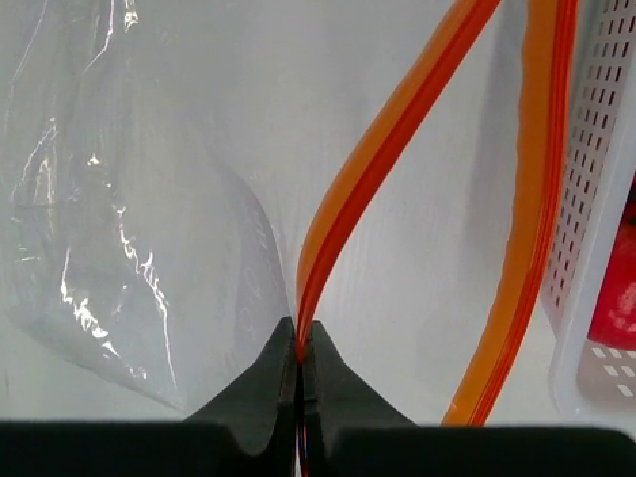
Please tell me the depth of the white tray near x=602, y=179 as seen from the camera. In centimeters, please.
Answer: 21.9 centimetres.
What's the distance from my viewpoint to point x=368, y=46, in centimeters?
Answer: 28.8 centimetres.
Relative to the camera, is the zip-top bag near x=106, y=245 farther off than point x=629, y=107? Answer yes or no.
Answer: Yes.
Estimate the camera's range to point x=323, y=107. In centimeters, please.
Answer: 29.6 centimetres.
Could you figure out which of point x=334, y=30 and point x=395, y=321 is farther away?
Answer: Point x=395, y=321.
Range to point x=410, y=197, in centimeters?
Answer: 31.9 centimetres.
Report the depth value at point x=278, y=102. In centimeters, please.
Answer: 29.3 centimetres.
